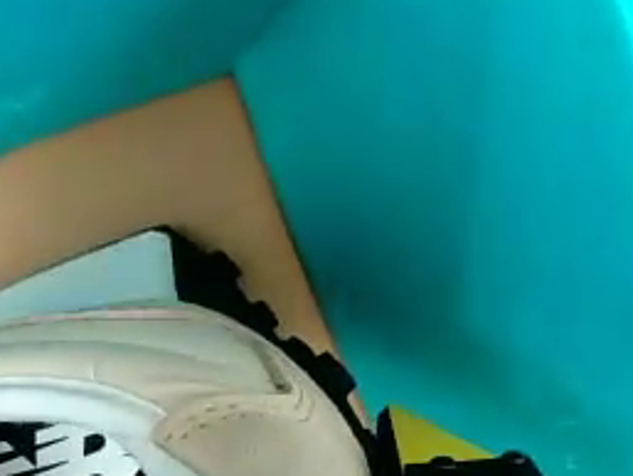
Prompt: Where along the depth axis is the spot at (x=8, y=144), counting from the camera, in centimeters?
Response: 12.9cm

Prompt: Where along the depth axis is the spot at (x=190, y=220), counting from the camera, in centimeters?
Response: 16.2cm

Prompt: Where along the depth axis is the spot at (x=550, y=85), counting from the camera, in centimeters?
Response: 6.5cm

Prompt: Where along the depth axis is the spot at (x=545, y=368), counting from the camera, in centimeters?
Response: 9.1cm

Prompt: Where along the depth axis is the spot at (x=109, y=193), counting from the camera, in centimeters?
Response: 15.1cm

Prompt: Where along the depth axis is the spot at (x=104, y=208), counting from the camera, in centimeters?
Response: 15.1cm

